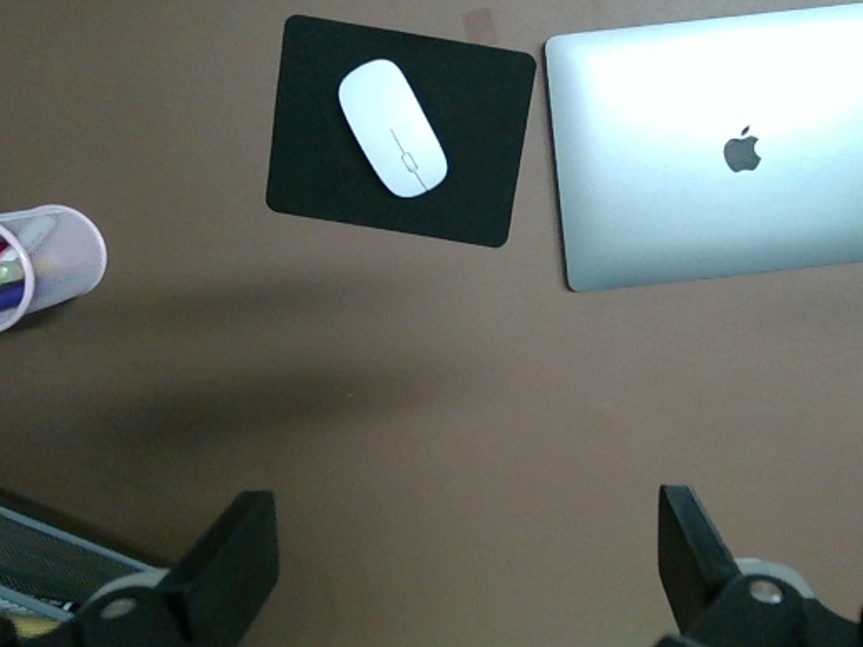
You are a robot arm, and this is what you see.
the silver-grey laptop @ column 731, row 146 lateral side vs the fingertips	Right
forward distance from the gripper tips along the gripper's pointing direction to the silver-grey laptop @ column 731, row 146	0.379 metres
